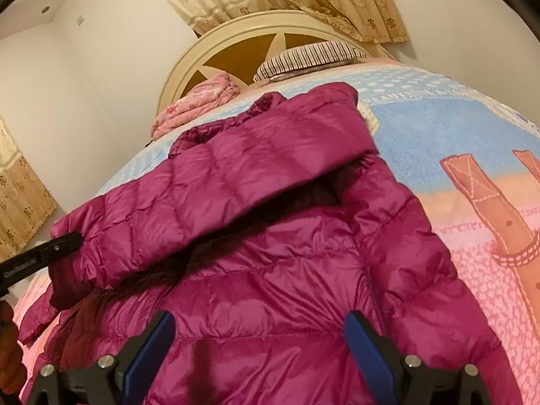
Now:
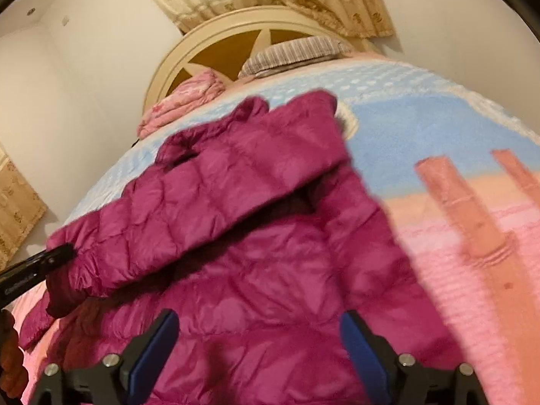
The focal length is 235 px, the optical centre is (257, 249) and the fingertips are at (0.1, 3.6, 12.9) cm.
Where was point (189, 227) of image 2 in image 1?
[199, 212]
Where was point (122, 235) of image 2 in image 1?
[126, 221]
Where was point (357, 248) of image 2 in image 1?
[389, 242]
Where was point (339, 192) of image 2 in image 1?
[366, 181]
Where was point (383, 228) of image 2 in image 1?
[418, 219]
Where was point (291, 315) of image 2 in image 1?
[320, 319]
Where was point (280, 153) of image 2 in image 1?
[301, 138]
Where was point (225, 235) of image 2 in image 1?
[240, 222]
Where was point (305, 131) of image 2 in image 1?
[328, 119]
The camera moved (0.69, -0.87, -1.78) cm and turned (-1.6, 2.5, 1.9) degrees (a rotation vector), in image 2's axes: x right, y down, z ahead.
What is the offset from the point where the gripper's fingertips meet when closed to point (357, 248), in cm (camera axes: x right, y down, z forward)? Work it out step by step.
Match in image 1: (389, 242)
Lens distortion: too large to triangulate
Depth by eye ≈ 13.5 cm
Right of the camera ≈ 6.2 cm
Down from the camera ≈ -0.1 cm
From the fingertips = (right, down, depth) − fingertips = (6.2, -0.1, 13.5) − (0.1, 3.6, 12.9) = (6.1, -3.7, 0.6) cm
Between the fingers? no
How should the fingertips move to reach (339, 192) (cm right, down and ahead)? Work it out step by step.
Match in image 1: (366, 181)
Lens distortion: too large to triangulate
Depth by eye ≈ 16.1 cm
Right of the camera ≈ 6.1 cm
Down from the camera ≈ -4.2 cm
From the fingertips = (right, down, depth) − fingertips = (6.1, -4.2, 16.1) − (0.1, 3.6, 12.9) = (6.0, -7.8, 3.2) cm
Between the fingers? no
